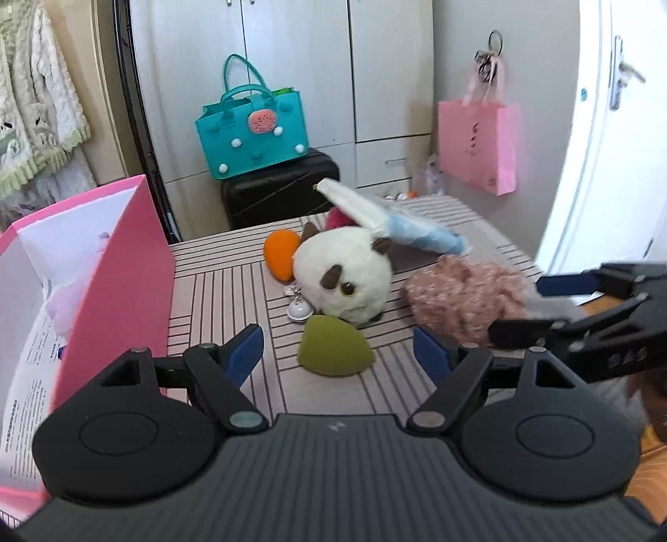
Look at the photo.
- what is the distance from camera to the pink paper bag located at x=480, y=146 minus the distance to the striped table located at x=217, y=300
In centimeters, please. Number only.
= 54.7
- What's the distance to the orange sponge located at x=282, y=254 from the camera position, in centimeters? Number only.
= 28.1
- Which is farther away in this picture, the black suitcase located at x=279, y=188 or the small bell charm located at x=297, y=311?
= black suitcase
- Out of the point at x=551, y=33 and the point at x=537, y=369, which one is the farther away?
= point at x=551, y=33
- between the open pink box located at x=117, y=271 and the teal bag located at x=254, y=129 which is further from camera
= teal bag
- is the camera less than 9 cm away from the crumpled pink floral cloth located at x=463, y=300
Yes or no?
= no
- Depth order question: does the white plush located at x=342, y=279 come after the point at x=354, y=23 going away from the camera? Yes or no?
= no
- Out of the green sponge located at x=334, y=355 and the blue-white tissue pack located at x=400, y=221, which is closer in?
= green sponge
